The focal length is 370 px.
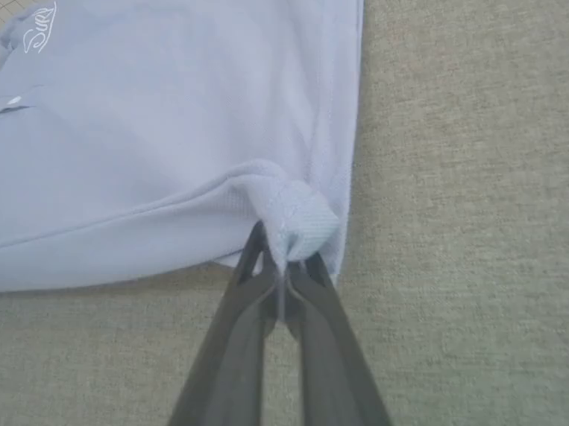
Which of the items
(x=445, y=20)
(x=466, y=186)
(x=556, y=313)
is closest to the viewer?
(x=556, y=313)

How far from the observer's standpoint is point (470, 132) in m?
0.15

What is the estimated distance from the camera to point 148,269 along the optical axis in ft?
0.56

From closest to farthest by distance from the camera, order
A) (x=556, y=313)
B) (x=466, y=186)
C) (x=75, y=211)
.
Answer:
(x=556, y=313) < (x=466, y=186) < (x=75, y=211)

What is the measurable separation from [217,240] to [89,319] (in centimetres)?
9.9

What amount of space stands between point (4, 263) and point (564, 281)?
252mm

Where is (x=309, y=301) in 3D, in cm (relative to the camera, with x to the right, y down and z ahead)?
(0.5, 1.8, 7.7)

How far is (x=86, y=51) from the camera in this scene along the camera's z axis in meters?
0.28

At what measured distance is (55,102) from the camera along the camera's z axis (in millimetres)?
264

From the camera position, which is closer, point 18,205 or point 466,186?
point 466,186

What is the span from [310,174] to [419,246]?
52 millimetres

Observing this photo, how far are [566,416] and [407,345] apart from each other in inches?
1.91

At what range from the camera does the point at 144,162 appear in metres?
0.20

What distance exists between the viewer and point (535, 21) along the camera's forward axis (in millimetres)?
159

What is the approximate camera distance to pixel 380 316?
14.1 centimetres

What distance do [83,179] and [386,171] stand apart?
17.5 cm

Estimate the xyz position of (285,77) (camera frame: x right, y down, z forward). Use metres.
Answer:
(0.001, -0.070, 0.187)

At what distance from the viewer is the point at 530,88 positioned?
14.8cm

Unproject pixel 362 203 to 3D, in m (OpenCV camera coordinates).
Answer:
(0.033, -0.004, 0.157)

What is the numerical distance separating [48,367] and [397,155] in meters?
0.21

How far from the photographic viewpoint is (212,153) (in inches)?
7.41

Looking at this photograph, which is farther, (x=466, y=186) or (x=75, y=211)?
(x=75, y=211)
